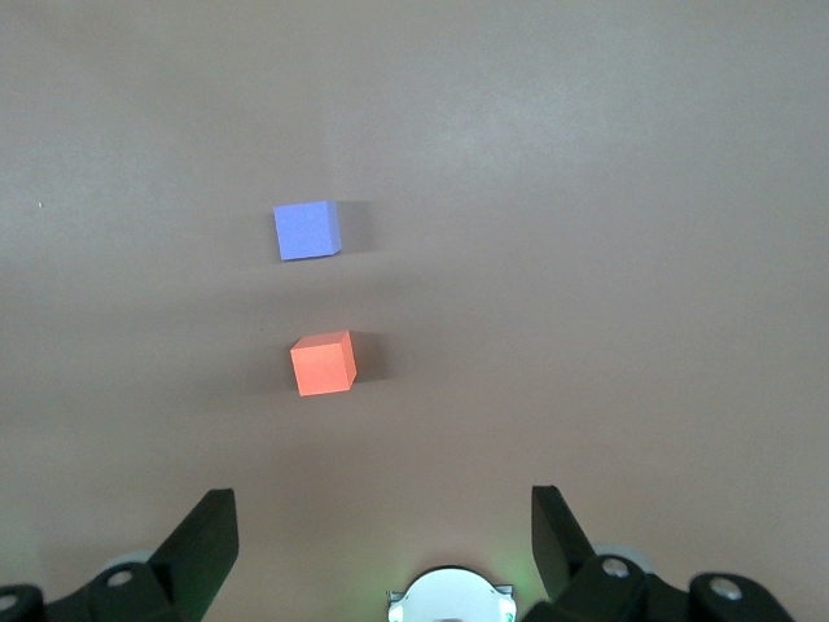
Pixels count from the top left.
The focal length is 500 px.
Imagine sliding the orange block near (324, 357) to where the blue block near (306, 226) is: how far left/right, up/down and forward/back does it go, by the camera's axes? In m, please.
left 0.014, then up 0.150, then back 0.037
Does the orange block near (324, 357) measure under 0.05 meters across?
Nope.
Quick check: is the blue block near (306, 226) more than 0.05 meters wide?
Yep.
